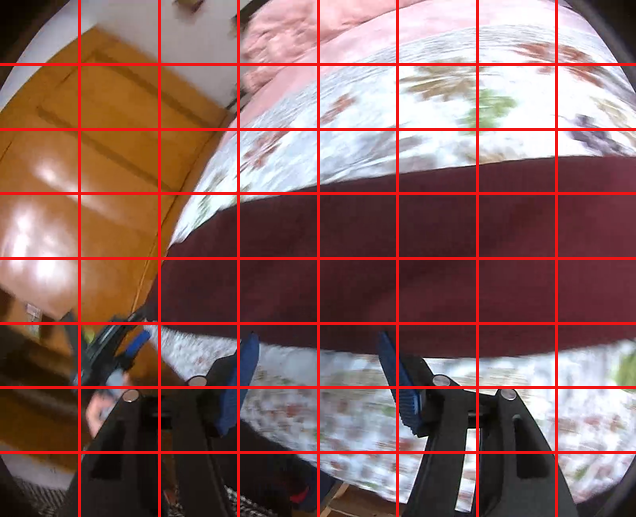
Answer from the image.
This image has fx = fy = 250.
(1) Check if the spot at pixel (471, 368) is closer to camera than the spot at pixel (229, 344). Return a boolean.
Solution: true
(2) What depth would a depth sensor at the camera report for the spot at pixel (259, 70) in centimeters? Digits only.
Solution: 96.7
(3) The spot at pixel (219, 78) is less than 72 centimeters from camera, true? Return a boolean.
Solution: false
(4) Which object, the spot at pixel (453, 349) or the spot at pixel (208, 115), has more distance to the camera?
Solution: spot at pixel (208, 115)
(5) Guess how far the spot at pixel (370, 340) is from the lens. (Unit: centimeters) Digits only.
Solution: 17.4
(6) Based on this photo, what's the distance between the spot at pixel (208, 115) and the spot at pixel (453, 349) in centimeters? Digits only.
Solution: 255.2
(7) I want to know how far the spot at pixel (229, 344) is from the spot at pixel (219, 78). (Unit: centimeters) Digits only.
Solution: 251.4
